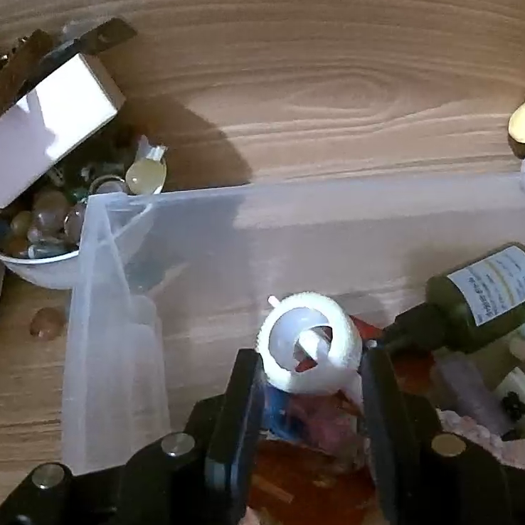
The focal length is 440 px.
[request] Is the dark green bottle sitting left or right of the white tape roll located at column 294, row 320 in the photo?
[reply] right
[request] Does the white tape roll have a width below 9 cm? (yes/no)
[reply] yes
